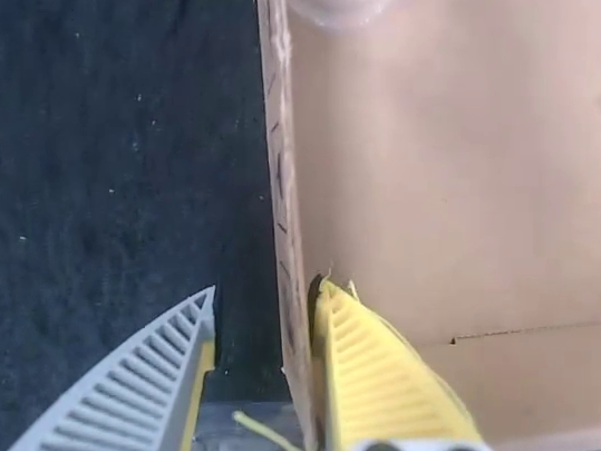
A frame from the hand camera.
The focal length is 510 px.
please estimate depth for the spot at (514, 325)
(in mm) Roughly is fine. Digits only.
159
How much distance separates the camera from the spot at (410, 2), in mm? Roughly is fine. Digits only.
150
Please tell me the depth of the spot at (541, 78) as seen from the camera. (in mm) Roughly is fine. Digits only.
157
